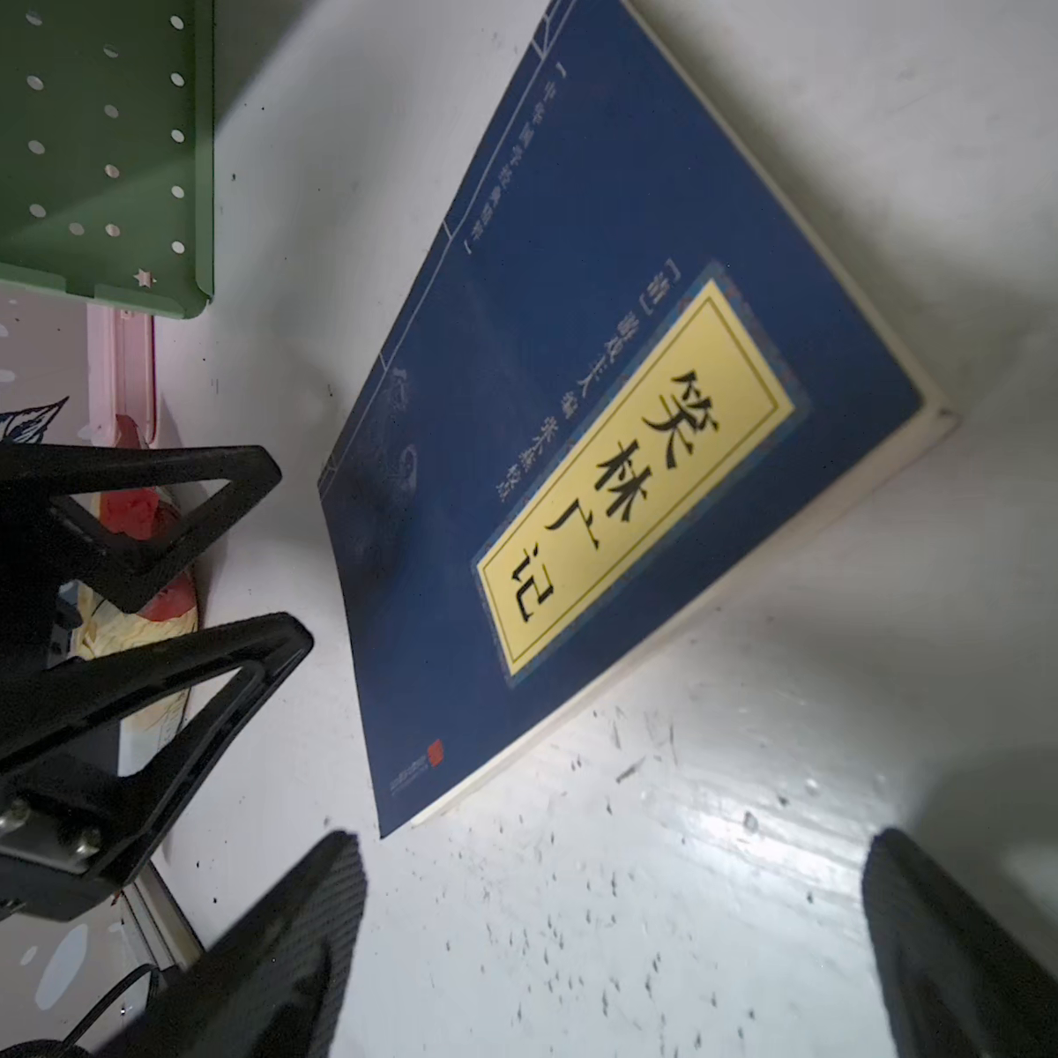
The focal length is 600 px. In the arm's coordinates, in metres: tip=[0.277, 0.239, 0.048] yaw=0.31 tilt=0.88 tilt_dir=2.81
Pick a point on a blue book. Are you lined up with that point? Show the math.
Blue book: at (644, 391)
Where the gripper would land if lowered straight down: (740, 791)
Error right in the picture: about -0.013 m
Error up in the picture: about 0.075 m
Picture right, in the arm's axes = (cos(yaw), sin(yaw)) = (cos(0.31), sin(0.31)) = (0.952, 0.305)
Picture up, in the arm's axes = (-sin(yaw), cos(yaw)) = (-0.305, 0.952)
Move = error right * picture right + error up * picture up = -0.013 * (0.952, 0.305) + 0.075 * (-0.305, 0.952) = (-0.035, 0.067) m
New position = tip + move = (0.277, 0.239) + (-0.035, 0.067) = (0.242, 0.306) m
Distance to move = sqrt((-0.035)^2 + 0.067^2) = 0.076 m
Lined up (within 0.02 m)? 0.076 >= 0.02, so no
